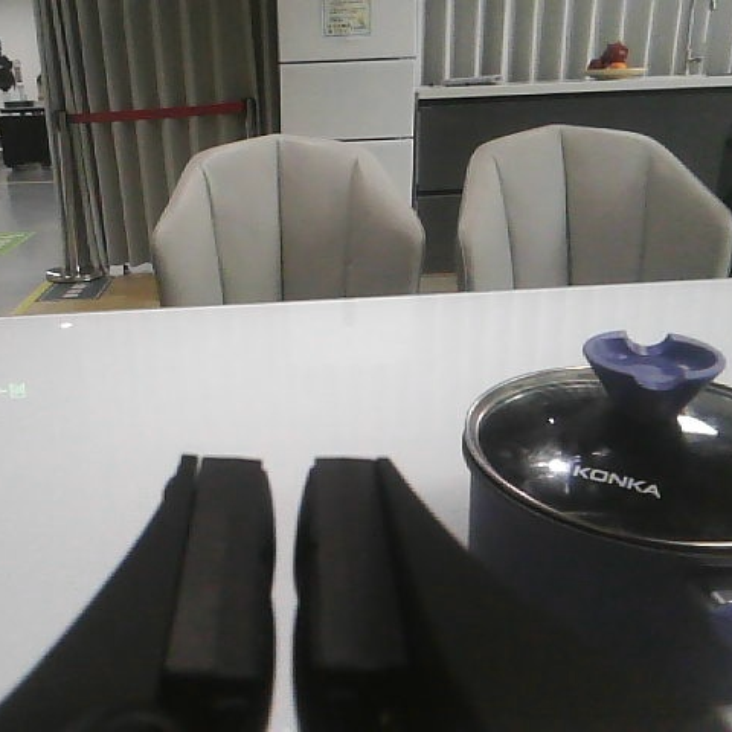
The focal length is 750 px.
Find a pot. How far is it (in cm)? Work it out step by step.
Pixel: (622, 471)
Opposite edges: (618, 331), (618, 654)
Apparent size = 654 - 331 = 323 px
Real size ≈ 15.0 cm
Distance = focal length × real size / apparent size = 750 × 15.0 / 323 = 34.8 cm
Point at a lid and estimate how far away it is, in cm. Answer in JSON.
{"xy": [667, 479], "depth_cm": 32.1}
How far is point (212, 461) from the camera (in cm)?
10.9
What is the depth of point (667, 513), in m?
0.305
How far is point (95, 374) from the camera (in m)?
0.732
